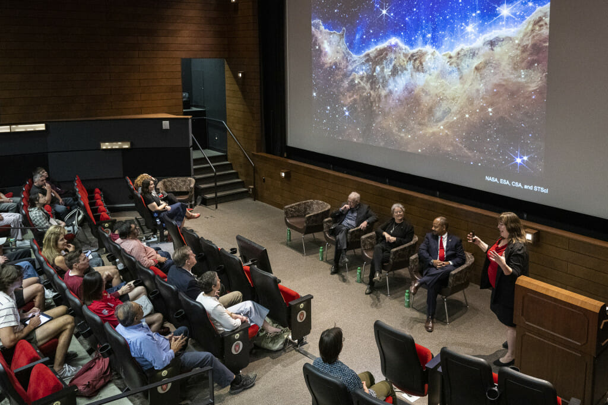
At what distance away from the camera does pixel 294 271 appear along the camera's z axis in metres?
7.99

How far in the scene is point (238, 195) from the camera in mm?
11695

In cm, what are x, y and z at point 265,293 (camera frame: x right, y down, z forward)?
(-39, 92, 591)

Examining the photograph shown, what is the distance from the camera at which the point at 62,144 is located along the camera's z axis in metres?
10.5

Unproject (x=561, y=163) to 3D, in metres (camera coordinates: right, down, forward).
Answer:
(2.95, -0.44, 6.66)

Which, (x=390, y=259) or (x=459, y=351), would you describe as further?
(x=390, y=259)

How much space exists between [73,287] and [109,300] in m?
0.60

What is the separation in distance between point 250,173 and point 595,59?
23.0 feet

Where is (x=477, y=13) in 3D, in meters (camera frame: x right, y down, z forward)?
(2.13, -2.33, 7.17)

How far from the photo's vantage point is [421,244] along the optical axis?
6754 millimetres

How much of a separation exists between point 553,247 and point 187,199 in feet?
19.9

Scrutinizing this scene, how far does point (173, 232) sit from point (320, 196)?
2.90 metres

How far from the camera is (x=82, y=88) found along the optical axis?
10906 mm

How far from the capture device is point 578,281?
646 centimetres

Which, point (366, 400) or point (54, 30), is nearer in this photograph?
point (366, 400)

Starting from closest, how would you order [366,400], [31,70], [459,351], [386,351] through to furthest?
1. [366,400]
2. [386,351]
3. [459,351]
4. [31,70]

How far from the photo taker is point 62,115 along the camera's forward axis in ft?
35.6

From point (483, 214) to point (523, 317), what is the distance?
8.46 feet

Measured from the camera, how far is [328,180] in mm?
9633

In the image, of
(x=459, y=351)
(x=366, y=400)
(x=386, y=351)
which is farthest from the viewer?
(x=459, y=351)

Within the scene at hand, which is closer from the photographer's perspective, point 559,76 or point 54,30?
point 559,76

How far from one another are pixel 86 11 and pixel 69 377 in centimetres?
774

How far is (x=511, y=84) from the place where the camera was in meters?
6.91
